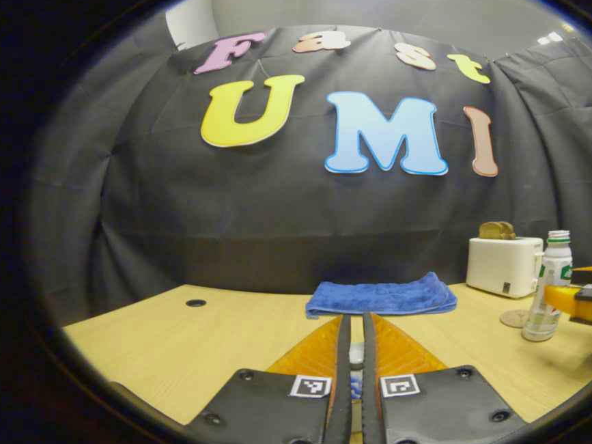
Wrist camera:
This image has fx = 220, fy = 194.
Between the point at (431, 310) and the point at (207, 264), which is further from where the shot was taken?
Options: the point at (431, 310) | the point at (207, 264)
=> the point at (207, 264)
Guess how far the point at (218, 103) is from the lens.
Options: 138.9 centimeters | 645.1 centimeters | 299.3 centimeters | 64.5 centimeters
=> 64.5 centimeters
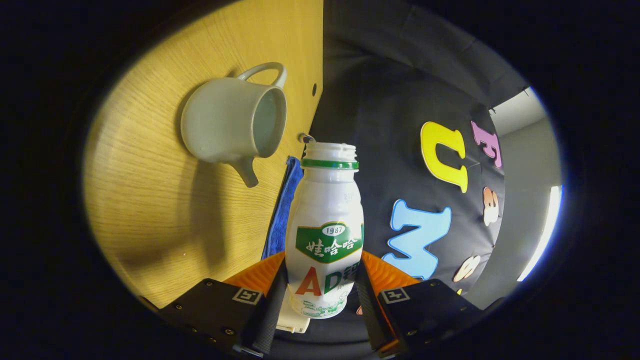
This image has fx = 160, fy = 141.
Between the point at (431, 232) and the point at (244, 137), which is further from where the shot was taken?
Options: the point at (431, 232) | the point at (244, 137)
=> the point at (431, 232)
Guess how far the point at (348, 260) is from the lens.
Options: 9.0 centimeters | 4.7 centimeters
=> 9.0 centimeters
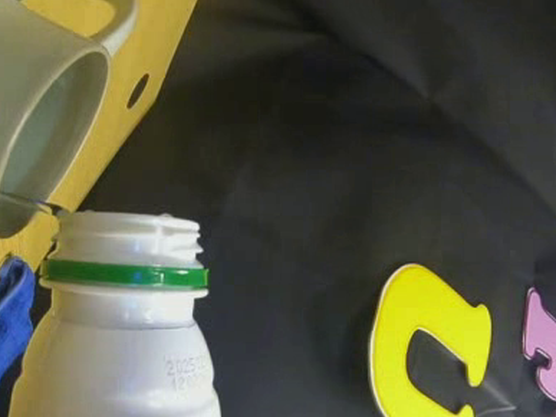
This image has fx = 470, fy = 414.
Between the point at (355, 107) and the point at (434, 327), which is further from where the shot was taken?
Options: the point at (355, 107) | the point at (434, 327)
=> the point at (355, 107)
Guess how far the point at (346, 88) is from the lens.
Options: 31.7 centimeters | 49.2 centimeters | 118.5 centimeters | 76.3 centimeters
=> 76.3 centimeters
